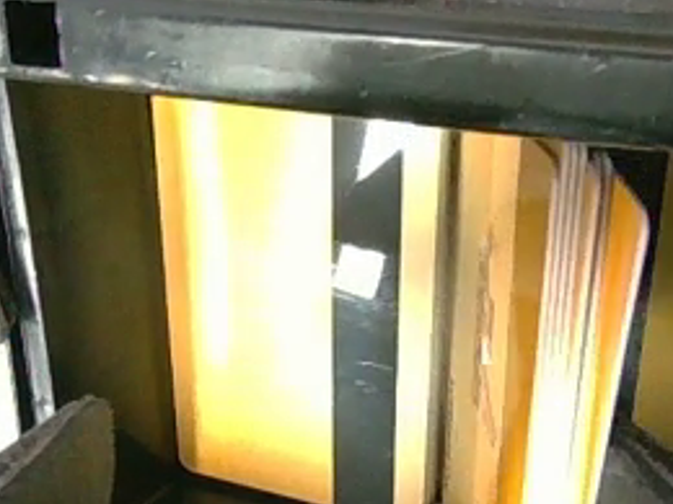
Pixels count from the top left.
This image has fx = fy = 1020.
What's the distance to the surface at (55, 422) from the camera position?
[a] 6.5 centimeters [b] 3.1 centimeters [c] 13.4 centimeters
c

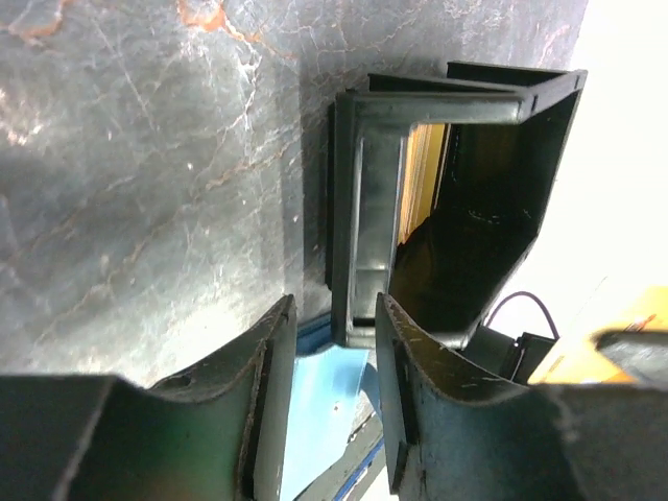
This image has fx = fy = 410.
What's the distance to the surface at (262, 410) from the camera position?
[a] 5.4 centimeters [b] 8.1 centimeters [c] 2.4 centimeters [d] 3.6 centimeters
b

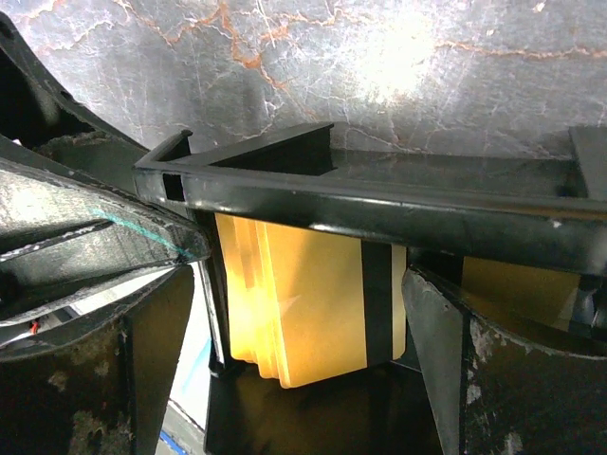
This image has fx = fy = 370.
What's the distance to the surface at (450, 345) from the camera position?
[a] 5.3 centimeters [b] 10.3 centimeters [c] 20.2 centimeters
b

